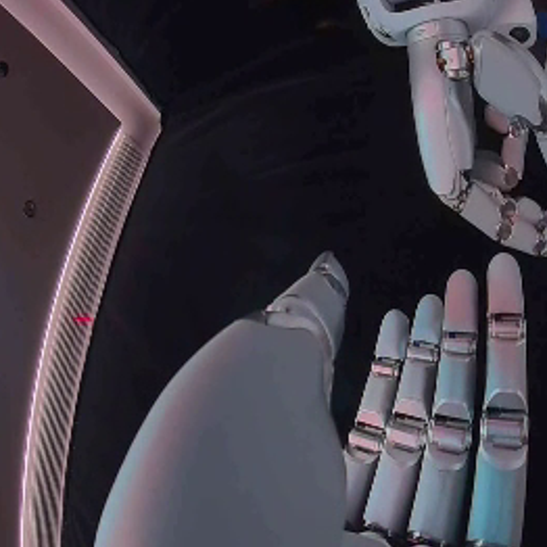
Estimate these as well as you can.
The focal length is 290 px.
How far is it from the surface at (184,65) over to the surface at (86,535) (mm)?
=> 1852 millimeters
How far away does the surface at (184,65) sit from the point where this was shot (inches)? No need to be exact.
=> 58 inches
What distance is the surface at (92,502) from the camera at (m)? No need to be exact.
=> 0.80 meters
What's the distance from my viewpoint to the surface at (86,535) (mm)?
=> 758 millimeters
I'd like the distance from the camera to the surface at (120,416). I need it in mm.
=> 890 millimeters
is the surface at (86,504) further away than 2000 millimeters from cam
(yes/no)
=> no
